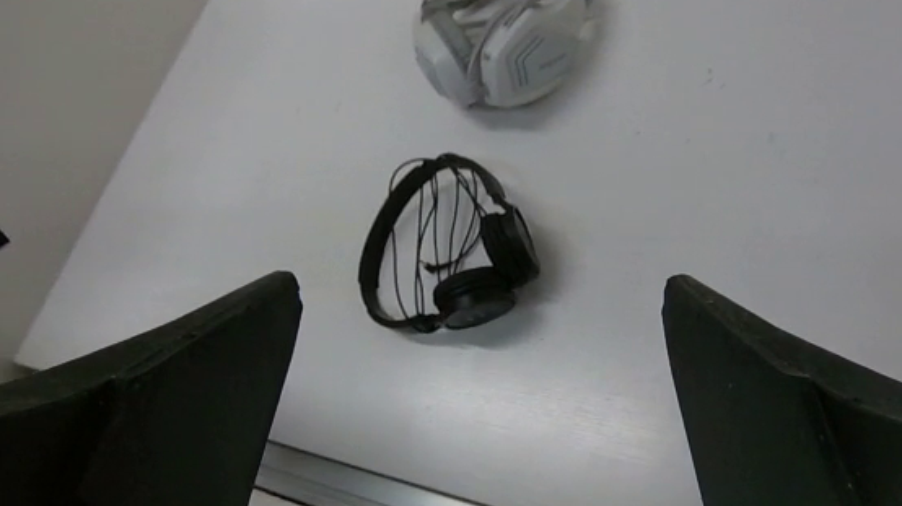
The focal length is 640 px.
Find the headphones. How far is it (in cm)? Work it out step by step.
Position in the image: (500, 26)
Edge pixels: (414, 24), (585, 24)
Apparent span = 585 - 414 = 171 px
Actual span ≈ 17.3 cm
Distance = focal length × actual span / apparent span = 640 × 17.3 / 171 = 64.7 cm
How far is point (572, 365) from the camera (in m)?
0.52
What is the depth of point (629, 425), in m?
0.48
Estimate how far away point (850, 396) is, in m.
0.08
